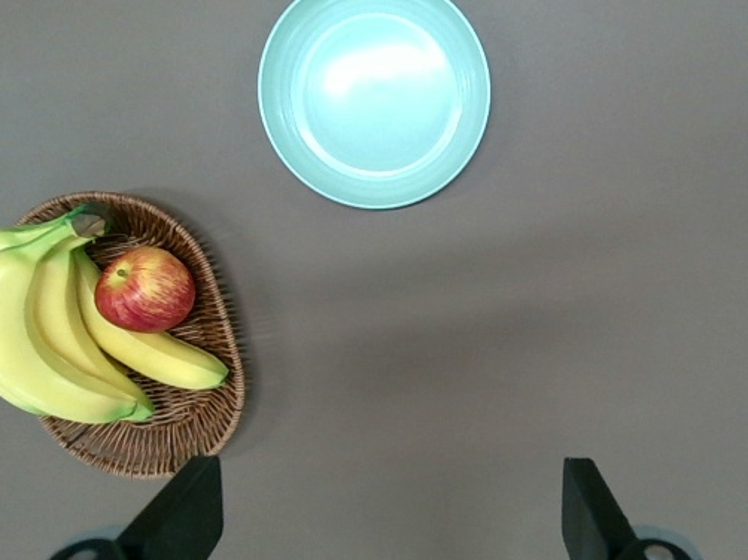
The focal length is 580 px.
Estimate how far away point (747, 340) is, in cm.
56.0
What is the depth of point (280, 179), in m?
0.528
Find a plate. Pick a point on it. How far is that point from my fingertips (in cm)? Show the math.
Where the fingertips would meet: at (394, 470), depth ≈ 16.4 cm
Plate: at (374, 75), depth ≈ 50.5 cm
Forward = object depth - fingertip depth = 50.5 - 16.4 = 34.1 cm
Right of the fingertips ≈ -3.9 cm
Down from the fingertips ≈ -21.7 cm
Distance = √(forward² + right² + down²) = √(34.1² + (-3.9)² + (-21.7)²) = 40.6 cm
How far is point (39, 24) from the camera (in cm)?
50.1
